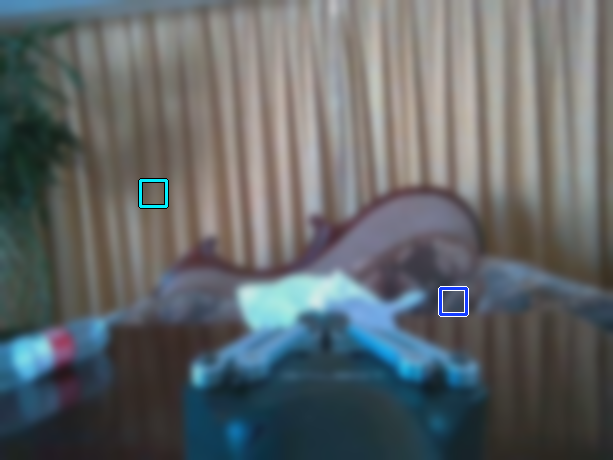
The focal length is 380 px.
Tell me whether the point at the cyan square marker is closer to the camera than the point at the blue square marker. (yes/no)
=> No.
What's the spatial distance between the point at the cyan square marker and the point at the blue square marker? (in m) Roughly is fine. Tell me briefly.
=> I'd say 2.0m.
